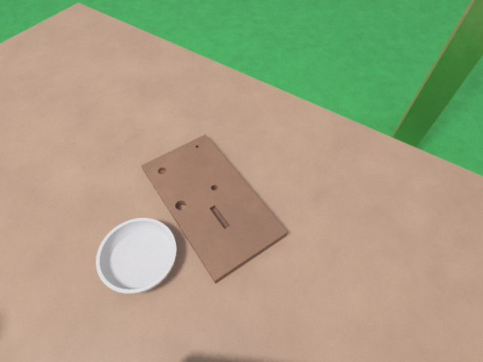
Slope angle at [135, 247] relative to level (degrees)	0°
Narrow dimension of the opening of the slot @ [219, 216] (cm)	0.7 centimetres
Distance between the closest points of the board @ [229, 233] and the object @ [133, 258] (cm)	1.2 centimetres
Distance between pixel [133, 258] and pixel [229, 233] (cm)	10.2 centimetres
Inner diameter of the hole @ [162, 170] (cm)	1.0 centimetres
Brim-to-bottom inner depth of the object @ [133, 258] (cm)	1.3 centimetres
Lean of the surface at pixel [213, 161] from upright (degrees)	90°
